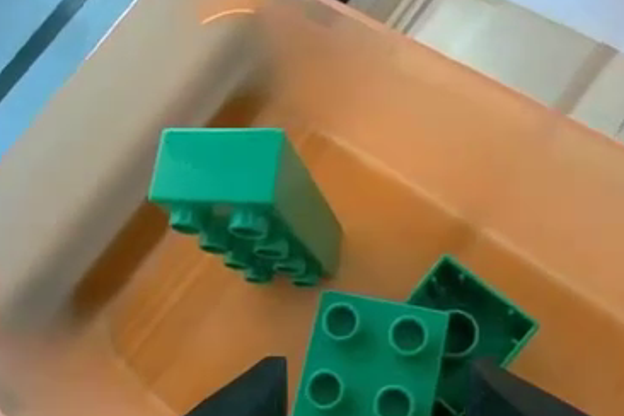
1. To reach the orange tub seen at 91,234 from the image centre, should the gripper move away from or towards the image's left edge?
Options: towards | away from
towards
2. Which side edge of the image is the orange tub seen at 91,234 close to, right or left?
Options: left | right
left
